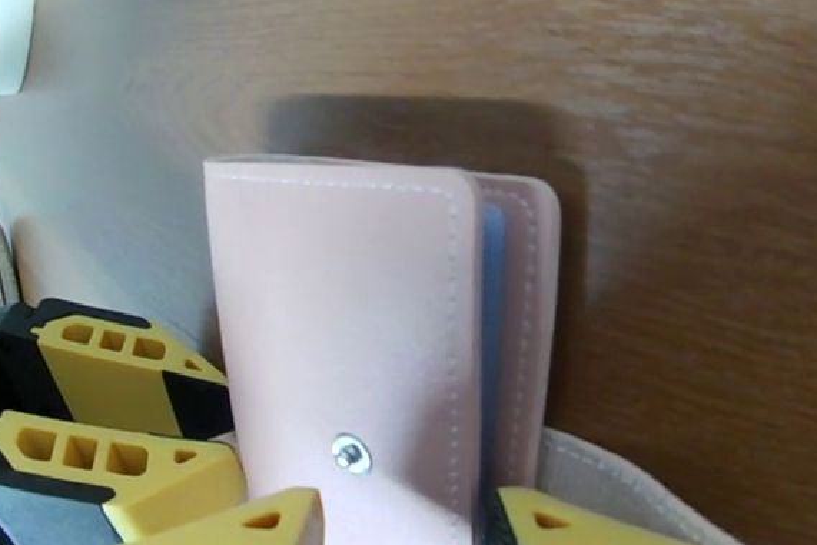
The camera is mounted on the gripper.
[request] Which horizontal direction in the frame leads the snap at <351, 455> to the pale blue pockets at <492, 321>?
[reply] Right.
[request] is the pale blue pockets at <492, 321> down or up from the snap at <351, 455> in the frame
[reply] Up.
